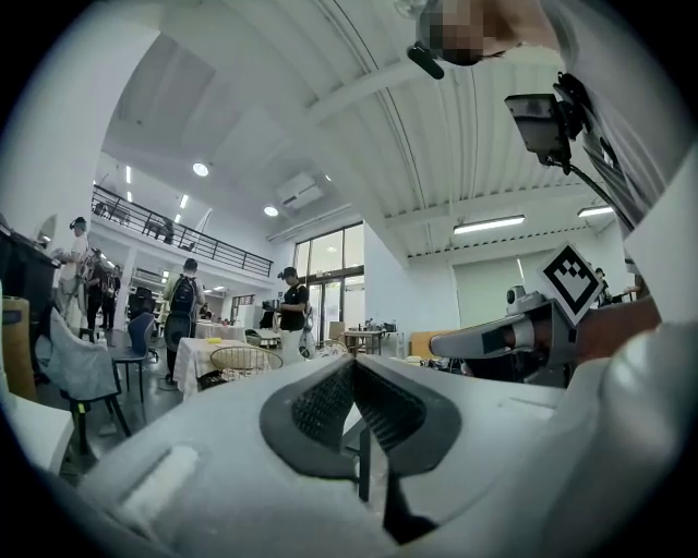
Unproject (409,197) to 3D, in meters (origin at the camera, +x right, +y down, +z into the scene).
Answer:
(0.845, -1.108, 2.171)

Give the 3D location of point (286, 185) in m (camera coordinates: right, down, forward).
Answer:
(-2.176, -2.992, 4.935)

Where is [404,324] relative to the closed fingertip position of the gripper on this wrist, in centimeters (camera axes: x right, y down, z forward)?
(133.8, 121.4, 384.2)

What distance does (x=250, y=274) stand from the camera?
6003 mm

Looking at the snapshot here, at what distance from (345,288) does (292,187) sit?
151.57 inches

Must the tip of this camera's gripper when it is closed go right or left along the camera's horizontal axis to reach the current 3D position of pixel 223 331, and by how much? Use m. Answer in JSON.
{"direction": "left", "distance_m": 2.127}

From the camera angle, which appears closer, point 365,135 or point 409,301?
point 365,135

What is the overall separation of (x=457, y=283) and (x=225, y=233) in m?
8.128

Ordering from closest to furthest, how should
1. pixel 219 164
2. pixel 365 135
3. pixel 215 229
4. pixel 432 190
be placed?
pixel 365 135 < pixel 432 190 < pixel 219 164 < pixel 215 229

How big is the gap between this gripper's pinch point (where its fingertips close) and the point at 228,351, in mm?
1460

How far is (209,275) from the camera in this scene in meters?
4.920

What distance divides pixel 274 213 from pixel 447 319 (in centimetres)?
656.9

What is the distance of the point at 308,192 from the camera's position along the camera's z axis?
5.173 m

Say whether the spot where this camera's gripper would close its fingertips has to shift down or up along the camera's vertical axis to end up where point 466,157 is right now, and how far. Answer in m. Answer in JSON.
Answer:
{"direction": "up", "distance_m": 1.380}

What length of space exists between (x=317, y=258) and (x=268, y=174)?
355.4 cm

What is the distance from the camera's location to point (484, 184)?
1.697m

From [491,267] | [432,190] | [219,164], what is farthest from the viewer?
[219,164]

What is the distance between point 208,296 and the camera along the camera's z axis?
247.54 inches

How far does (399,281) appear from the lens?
4.297 metres

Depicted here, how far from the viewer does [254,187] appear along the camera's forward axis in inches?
205.36

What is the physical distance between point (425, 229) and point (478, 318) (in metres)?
2.462

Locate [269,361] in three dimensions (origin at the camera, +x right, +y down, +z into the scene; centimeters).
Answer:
(-75.0, 80.9, 132.8)

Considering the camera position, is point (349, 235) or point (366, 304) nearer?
point (366, 304)

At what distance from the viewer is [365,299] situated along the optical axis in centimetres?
459.5

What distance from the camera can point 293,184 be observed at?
4.901 metres

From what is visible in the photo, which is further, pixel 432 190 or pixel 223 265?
pixel 223 265

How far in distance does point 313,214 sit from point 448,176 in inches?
205.96
